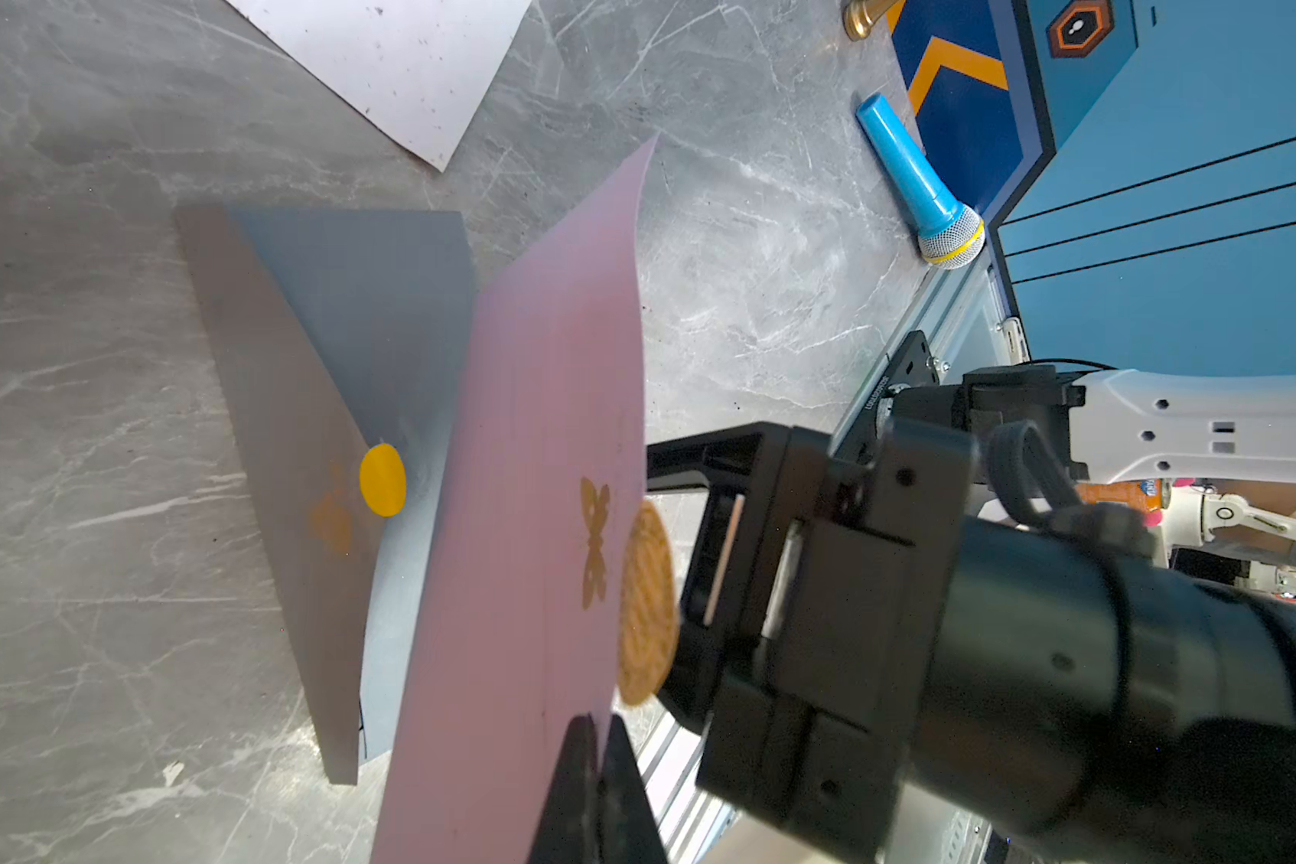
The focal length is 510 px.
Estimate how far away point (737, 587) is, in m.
0.115
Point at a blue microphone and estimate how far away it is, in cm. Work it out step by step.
Pixel: (949, 224)
Opposite edges: (884, 98), (964, 264)
Apparent size = sqrt((964 - 884)**2 + (264 - 98)**2) = 184 px
Real size ~ 16.1 cm
Distance from the camera = focal length * real size / apparent size = 510 * 16.1 / 184 = 44.6 cm
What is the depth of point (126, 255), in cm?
17.9
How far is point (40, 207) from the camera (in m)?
0.167
